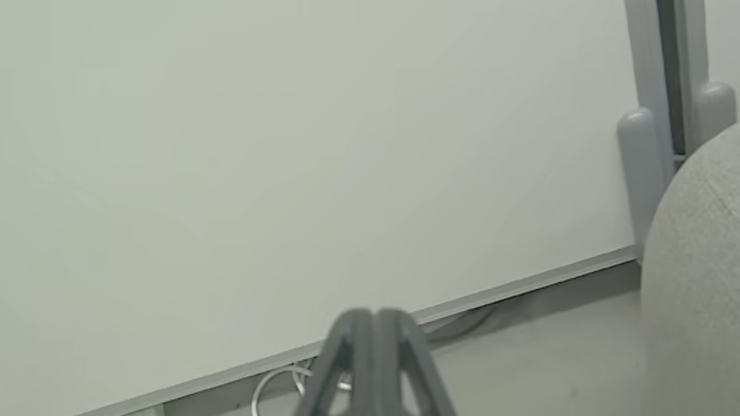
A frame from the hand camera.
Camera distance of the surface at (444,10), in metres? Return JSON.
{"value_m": 0.650}
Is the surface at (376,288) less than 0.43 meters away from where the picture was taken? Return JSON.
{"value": false}
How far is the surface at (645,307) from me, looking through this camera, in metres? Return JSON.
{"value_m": 0.471}
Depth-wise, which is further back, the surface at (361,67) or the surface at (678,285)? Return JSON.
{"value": "surface at (361,67)"}
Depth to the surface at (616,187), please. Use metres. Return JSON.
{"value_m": 0.736}
